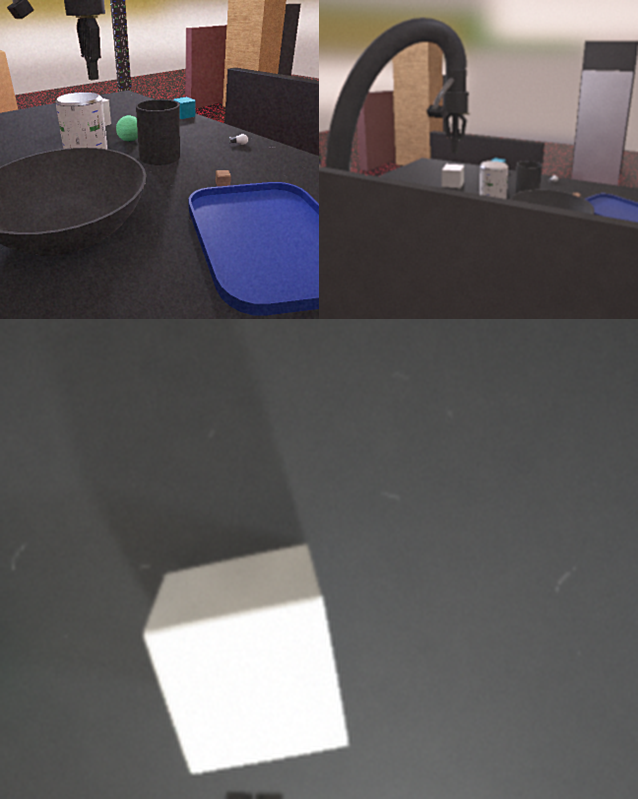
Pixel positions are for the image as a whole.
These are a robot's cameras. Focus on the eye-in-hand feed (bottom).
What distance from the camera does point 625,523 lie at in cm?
25.2

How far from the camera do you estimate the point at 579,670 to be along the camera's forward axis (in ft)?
0.900

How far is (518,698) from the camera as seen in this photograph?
0.276m

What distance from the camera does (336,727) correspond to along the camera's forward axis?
0.204 metres

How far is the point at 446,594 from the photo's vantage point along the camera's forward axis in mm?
256

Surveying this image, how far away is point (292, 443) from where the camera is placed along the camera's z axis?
23.0 cm

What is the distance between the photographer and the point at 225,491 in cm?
23.3

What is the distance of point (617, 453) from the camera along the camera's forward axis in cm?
24.2
